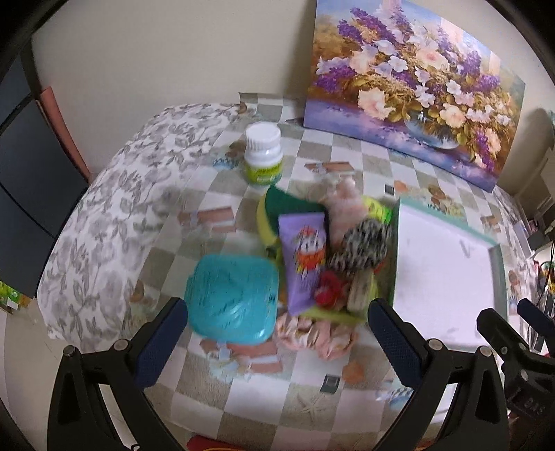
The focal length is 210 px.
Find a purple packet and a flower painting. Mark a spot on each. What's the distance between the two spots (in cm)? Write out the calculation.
Purple packet: at (301, 230), depth ≈ 21.5 cm
Flower painting: at (399, 78), depth ≈ 30.3 cm
Offset in the image plane ≈ 41.3 cm
Depth offset = 30.3 - 21.5 = 8.8 cm
Distance = sqrt(offset in the image plane^2 + depth offset^2) = sqrt(41.3^2 + 8.8^2) = 42.2 cm
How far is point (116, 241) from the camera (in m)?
0.304
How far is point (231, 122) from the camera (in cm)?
46.8
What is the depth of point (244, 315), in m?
0.173
